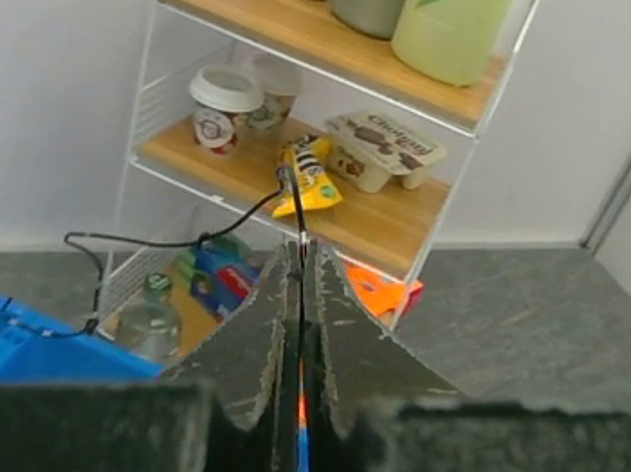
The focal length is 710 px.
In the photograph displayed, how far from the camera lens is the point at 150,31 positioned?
2.001 ft

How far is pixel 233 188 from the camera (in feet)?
2.214

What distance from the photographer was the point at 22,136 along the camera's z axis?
2.708 feet

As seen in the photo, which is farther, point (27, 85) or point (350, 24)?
point (27, 85)

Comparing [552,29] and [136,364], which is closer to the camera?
[136,364]

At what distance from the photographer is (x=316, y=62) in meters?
0.564

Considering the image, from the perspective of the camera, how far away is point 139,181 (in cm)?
91.5

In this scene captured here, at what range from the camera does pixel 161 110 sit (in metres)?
0.765

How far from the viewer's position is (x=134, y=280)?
2.921 ft

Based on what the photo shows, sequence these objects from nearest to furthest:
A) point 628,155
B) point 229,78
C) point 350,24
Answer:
point 350,24 < point 229,78 < point 628,155

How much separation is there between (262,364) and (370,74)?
495mm

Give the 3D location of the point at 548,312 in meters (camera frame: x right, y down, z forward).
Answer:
(0.352, 0.114, 1.079)

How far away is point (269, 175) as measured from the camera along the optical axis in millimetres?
703

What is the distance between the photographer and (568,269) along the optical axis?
1.188 m

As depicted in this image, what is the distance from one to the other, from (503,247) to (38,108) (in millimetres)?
757

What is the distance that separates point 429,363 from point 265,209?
1.899ft

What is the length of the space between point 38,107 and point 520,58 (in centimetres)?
64.6

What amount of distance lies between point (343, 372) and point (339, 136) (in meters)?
0.651

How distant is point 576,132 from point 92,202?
0.741 m

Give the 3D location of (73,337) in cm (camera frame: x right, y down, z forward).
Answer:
(-22.4, 9.3, 66.3)

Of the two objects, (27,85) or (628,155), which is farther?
(628,155)

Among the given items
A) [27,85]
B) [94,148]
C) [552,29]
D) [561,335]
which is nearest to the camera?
[27,85]

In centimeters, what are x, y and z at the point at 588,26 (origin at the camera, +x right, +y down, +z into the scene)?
(39.1, -30.0, 98.5)
